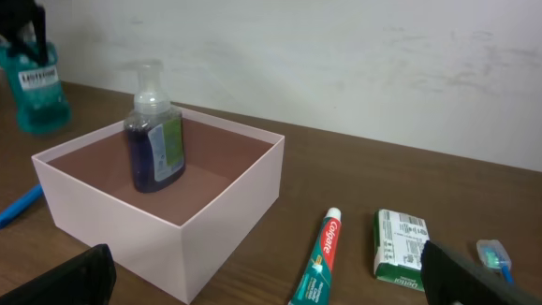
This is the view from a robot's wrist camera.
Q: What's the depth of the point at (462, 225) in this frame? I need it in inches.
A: about 15.6 inches
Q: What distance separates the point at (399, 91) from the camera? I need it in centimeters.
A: about 55.8 centimeters
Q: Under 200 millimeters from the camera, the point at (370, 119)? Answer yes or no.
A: no
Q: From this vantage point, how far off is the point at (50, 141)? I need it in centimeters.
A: about 50.2 centimeters
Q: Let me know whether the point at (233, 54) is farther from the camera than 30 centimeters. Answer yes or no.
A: yes
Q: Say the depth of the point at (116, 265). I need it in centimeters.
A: about 29.7 centimeters
